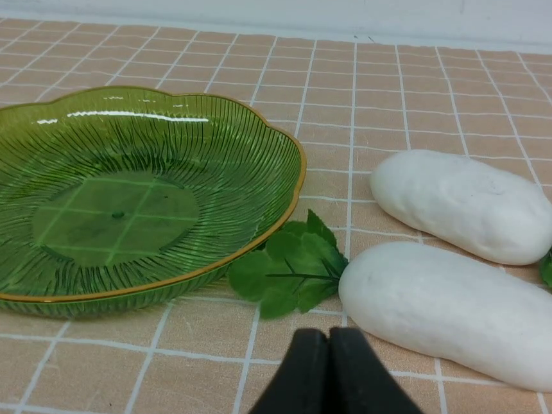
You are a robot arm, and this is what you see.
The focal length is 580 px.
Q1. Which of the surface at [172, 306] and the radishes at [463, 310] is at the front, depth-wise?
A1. Pretty sure it's the radishes at [463, 310].

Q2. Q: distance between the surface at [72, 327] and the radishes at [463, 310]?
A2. roughly 20.8 centimetres

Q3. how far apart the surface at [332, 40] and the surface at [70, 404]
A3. Straight line: 55.6 centimetres.

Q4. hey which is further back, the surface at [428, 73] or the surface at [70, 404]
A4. I'd go with the surface at [428, 73].

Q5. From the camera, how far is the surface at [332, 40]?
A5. About 72.1 centimetres from the camera.

